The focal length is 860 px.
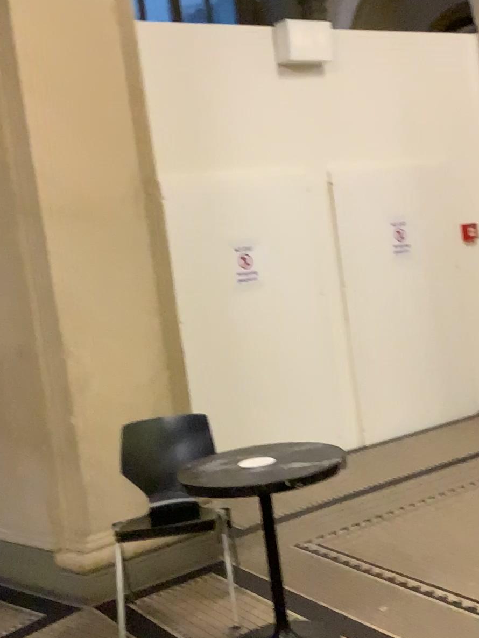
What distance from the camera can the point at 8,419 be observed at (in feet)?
14.6

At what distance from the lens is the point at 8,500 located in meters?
4.52

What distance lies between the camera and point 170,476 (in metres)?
3.94

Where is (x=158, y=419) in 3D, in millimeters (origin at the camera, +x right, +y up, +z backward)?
(-390, -486, -4167)

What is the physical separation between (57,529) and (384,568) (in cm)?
159

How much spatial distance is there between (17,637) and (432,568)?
1841 millimetres

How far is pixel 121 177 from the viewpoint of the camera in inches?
168

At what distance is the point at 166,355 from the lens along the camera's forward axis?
442cm

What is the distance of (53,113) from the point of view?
413 cm

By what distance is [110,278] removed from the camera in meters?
4.22

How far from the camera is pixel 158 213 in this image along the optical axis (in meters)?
4.55

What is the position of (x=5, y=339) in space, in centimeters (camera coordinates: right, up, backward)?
(-118, -10, -438)

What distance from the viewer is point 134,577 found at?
4152 millimetres

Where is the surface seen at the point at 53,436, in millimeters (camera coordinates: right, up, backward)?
(-900, -567, -4205)
